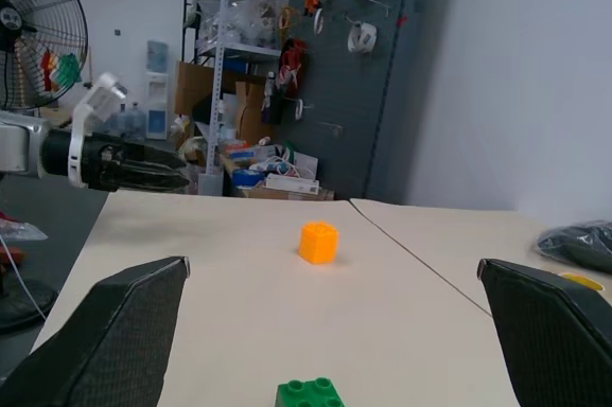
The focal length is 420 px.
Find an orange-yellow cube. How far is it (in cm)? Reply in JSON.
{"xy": [317, 242], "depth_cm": 46.8}
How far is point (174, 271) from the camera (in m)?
0.092
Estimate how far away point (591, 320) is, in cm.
6.6
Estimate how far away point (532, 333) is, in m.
0.079
